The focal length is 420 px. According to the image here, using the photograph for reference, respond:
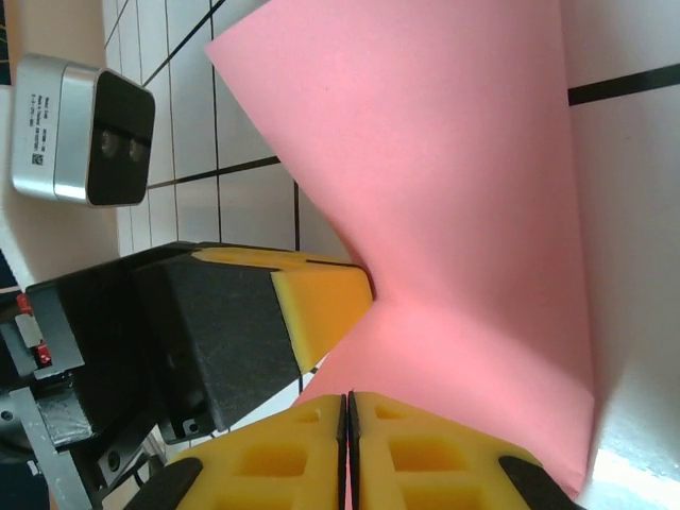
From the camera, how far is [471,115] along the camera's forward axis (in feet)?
0.386

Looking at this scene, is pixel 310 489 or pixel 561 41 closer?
pixel 310 489

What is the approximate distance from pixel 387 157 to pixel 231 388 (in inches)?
3.64

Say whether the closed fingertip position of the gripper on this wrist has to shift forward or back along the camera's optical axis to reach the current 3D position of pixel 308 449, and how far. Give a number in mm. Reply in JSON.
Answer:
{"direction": "back", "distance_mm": 26}

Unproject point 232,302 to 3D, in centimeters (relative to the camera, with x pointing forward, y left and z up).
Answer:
(13.1, 3.3, -1.3)

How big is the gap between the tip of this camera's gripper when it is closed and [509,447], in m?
0.038

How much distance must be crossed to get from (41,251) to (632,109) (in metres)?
0.165

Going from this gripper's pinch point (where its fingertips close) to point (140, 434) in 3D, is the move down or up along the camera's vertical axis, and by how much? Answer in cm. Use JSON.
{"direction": "down", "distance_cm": 2.4}

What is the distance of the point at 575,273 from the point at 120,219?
59.7 cm

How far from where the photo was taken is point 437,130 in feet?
0.418

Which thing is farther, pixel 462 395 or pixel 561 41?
pixel 462 395

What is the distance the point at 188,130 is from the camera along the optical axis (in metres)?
0.315

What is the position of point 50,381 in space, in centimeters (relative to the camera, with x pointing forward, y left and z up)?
(11.1, 7.8, -3.3)

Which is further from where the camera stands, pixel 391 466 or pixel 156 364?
pixel 156 364

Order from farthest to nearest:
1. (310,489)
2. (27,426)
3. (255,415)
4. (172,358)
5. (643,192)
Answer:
(255,415) > (172,358) > (27,426) > (643,192) > (310,489)

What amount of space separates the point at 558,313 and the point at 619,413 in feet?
0.082

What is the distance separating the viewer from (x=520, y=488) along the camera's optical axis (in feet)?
0.180

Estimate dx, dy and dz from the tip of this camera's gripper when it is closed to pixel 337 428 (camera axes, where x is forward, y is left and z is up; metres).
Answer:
(-0.021, 0.002, 0.005)

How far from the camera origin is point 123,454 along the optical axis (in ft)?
0.426

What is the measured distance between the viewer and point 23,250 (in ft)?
0.415

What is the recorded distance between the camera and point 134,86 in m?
0.146

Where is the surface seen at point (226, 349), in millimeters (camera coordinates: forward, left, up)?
(133, 36, -28)

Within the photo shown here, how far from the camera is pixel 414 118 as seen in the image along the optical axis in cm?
13.3

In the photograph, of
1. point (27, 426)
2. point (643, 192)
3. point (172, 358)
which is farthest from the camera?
point (172, 358)

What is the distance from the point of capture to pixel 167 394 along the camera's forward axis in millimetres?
141

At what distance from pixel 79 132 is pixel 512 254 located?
0.130 m

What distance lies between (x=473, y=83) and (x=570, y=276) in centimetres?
5.8
